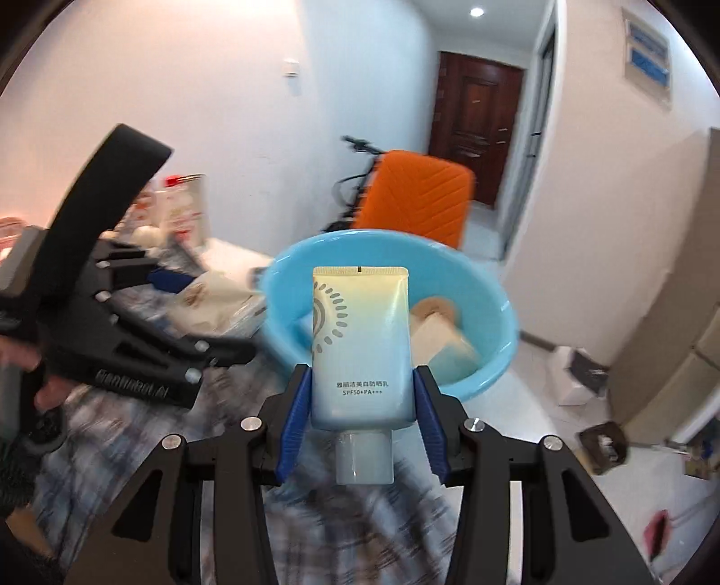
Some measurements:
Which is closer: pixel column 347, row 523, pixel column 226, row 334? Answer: The nearer one is pixel column 226, row 334.
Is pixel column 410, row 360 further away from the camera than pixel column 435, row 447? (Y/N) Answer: Y.
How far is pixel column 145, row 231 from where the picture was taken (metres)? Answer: The depth is 0.438 m.
